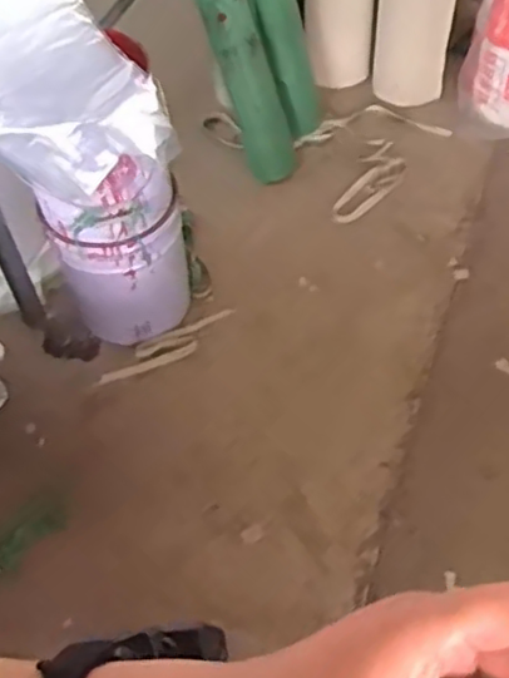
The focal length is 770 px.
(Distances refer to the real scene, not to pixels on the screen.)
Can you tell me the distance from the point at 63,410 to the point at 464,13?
165.4cm

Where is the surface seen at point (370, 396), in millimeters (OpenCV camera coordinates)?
(271, 132, 1767)

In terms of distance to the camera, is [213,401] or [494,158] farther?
[494,158]

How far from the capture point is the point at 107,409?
71.91 inches

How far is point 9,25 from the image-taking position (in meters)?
1.333

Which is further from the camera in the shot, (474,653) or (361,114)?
(361,114)

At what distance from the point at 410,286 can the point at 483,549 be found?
672mm

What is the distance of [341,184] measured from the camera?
2167 mm

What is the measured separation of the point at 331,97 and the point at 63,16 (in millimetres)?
1169

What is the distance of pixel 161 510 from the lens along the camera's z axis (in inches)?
67.05

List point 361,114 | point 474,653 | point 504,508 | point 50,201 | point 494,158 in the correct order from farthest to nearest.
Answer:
point 361,114 > point 494,158 > point 504,508 > point 50,201 > point 474,653

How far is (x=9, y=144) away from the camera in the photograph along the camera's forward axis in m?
1.320

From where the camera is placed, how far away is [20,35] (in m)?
1.350

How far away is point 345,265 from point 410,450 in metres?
0.540

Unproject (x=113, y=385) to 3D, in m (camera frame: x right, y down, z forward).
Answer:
(-0.325, 0.107, 1.860)

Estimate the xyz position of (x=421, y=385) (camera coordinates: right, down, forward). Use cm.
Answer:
(39.5, 10.8, 178.2)

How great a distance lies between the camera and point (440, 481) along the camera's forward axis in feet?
5.561

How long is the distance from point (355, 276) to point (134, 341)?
58.0 centimetres

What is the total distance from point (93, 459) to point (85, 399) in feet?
0.482

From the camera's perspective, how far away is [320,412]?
5.765ft

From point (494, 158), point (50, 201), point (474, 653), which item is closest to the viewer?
point (474, 653)

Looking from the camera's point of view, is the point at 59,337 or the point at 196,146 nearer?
the point at 59,337

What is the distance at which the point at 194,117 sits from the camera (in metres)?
2.204
